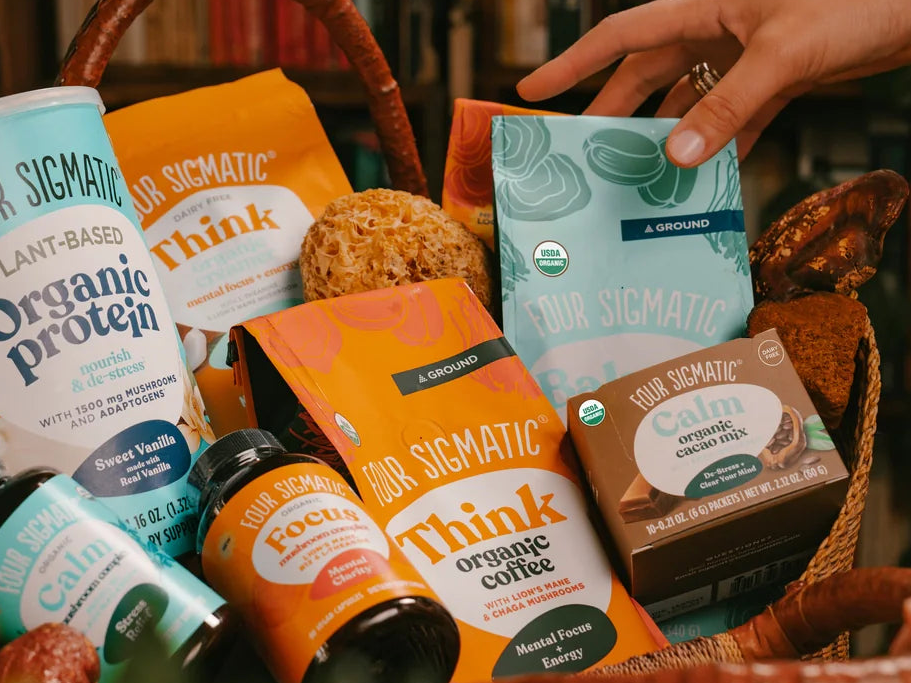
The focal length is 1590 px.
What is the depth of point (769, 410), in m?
0.664
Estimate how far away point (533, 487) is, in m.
0.683
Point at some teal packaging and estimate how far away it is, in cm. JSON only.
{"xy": [10, 304], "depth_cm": 62.1}
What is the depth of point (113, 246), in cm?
65.2
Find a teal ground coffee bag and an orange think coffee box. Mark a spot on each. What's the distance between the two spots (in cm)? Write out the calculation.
Teal ground coffee bag: pixel (612, 250), depth ~ 75.8 cm
Orange think coffee box: pixel (451, 470), depth ~ 67.8 cm
Offset across the image ~ 12.8 cm
Depth offset = 75.8 - 67.8 = 8.0 cm
Straight-line distance = sqrt(offset across the image**2 + depth offset**2) = sqrt(12.8**2 + 8.0**2) = 15.1 cm
